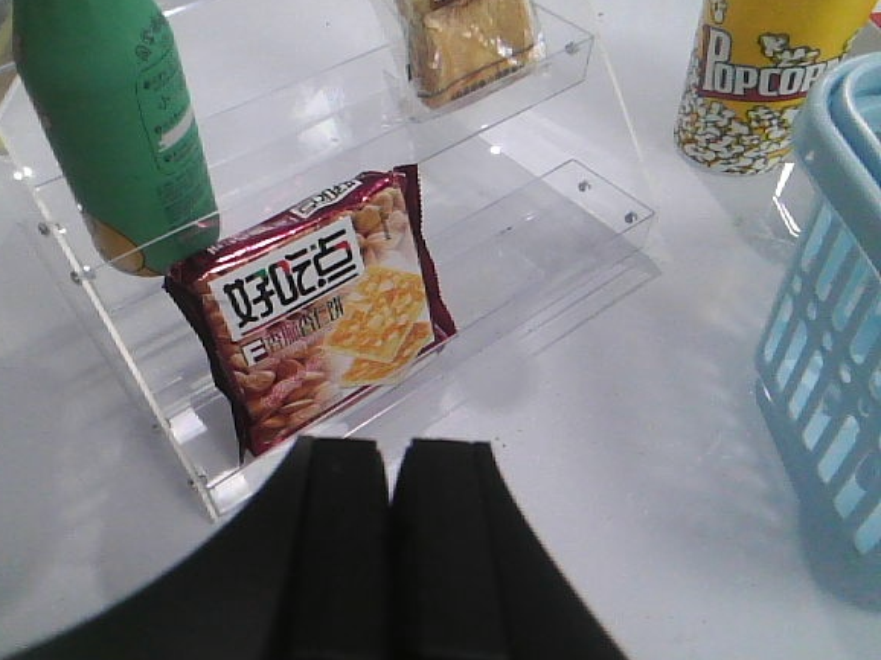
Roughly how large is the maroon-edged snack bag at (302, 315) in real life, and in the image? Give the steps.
Physical size ≈ 13.6 cm
Edges: (211, 361), (428, 254)
Apparent size = √((428 − 211)² + (361 − 254)²) = 242 px
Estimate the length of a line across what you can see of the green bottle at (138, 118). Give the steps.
Physical size ≈ 6.2 cm
Edges: (51, 142), (190, 105)
Apparent size = √((190 − 51)² + (142 − 105)²) = 144 px
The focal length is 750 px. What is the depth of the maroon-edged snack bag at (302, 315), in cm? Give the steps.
Depth = focal length × physical size / apparent size = 750 × 13.6 / 242 = 42.1 cm
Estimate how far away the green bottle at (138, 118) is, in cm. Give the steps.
Depth = focal length × physical size / apparent size = 750 × 6.2 / 144 = 32.3 cm
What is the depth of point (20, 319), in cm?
50.6
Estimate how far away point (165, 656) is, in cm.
6.5
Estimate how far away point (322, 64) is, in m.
0.71
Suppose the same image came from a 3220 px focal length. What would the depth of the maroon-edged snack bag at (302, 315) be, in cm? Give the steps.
Depth = focal length × physical size / apparent size = 3220 × 13.6 / 242 = 181.0 cm
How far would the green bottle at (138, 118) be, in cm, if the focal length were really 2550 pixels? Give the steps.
Depth = focal length × physical size / apparent size = 2550 × 6.2 / 144 = 109.8 cm
